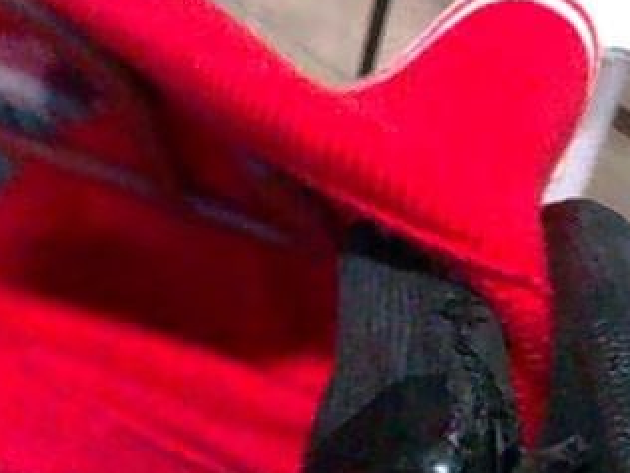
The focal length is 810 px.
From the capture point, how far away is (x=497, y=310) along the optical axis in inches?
2.61

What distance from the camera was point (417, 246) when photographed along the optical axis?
0.068m

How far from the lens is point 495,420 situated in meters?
0.060

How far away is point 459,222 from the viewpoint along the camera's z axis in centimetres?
6.6

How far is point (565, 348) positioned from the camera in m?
0.064

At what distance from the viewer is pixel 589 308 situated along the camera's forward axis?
6.6cm

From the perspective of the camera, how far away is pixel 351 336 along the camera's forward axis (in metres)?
0.065

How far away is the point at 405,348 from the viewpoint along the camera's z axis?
63mm

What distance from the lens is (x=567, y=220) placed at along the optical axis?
3.04 inches
